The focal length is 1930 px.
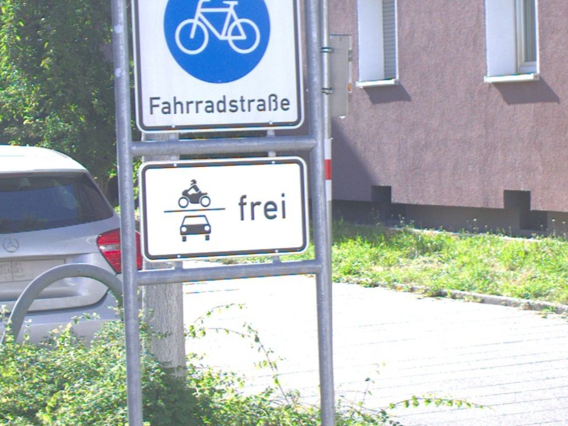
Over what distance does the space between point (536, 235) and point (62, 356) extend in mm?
12964

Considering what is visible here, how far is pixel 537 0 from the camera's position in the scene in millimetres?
21297

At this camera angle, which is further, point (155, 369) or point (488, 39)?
point (488, 39)

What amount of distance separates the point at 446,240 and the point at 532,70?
2.59m

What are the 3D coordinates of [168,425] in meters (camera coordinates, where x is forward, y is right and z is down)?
(6.99, -0.42, 0.76)

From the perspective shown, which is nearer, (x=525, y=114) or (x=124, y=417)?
(x=124, y=417)

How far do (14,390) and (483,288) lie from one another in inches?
324

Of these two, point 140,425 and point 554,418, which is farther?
point 554,418

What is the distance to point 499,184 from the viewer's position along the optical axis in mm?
21497

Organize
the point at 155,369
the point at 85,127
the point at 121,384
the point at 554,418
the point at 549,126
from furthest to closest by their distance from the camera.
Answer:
the point at 85,127 > the point at 549,126 > the point at 554,418 > the point at 121,384 > the point at 155,369

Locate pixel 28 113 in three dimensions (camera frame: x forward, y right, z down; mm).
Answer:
(27672, -3677, -1422)

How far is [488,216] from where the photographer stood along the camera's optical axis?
22.2 m

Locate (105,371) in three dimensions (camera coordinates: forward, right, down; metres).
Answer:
(8.09, -0.75, 0.66)

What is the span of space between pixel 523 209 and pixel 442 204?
6.24ft

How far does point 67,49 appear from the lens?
25281mm

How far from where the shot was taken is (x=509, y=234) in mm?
19810

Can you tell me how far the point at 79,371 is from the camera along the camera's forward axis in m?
8.04

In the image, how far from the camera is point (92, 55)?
2538cm

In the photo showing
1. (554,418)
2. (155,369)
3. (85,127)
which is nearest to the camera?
(155,369)

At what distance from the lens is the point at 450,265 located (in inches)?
706

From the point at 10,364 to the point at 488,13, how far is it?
14345 millimetres

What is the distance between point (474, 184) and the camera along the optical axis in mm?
22070

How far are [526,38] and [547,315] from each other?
7871mm
